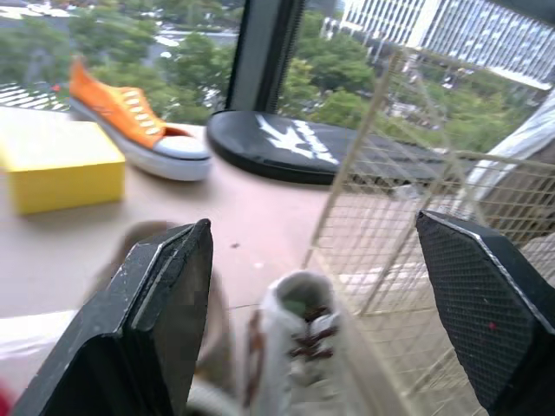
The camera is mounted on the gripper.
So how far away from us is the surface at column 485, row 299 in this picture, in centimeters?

About 6.9 cm.

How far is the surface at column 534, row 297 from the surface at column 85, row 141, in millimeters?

About 479 mm, straight-line.

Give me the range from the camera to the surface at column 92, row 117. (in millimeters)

Roughly 548 mm from the viewpoint.

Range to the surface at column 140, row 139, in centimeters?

Around 49.6 cm.

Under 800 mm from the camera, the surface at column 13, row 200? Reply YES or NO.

YES.

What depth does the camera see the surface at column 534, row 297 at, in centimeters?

Depth: 6.0 cm.

